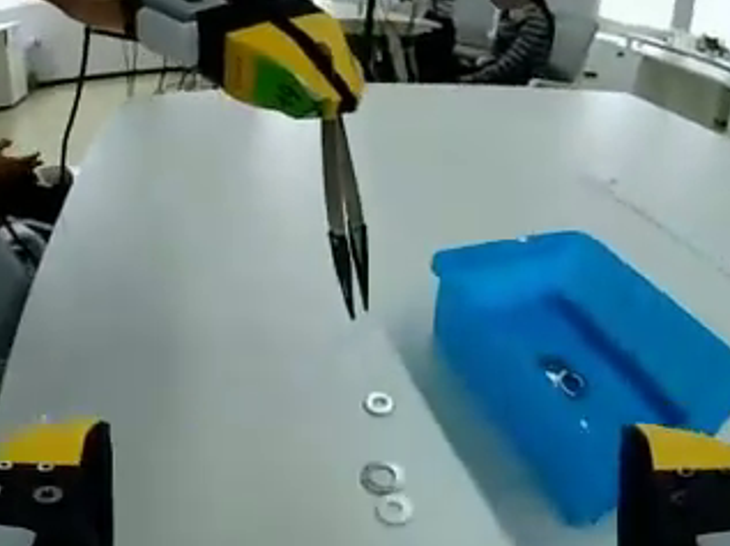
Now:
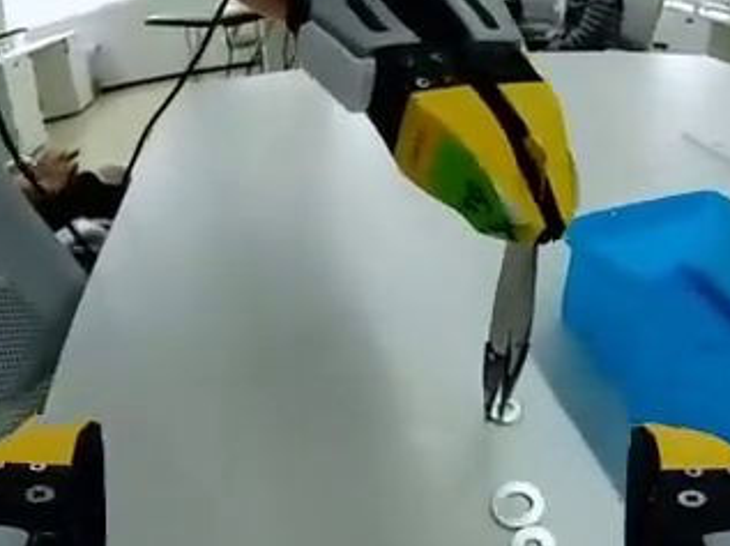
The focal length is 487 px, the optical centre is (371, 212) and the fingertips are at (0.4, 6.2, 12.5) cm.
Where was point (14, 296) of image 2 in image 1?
out of view
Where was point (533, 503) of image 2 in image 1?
[395, 475]
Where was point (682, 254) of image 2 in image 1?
[547, 285]
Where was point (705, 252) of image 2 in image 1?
[568, 283]
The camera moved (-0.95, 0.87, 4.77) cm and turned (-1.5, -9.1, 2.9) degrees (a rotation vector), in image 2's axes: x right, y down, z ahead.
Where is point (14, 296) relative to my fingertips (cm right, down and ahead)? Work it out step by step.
Match in image 1: out of view, so can't triangulate
Estimated depth ≈ 23.3 cm
Right of the camera ≈ -21.5 cm
Down from the camera ≈ 5.1 cm
From the fingertips = (right, down, depth) − fingertips = (-21.5, 5.1, 23.3) − (0.4, 6.2, 12.5) = (-21.9, -1.1, 10.8) cm
Between the fingers? no
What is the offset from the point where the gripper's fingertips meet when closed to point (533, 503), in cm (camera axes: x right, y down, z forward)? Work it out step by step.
Match in image 1: (395, 475)
Lens distortion: too large to triangulate
Estimated depth ≈ 14.4 cm
Right of the camera ≈ 5.8 cm
Down from the camera ≈ 10.4 cm
From the fingertips = (right, down, depth) − fingertips = (5.8, 10.4, 14.4) − (0.4, 6.2, 12.5) = (5.4, 4.2, 1.9) cm
Between the fingers? no
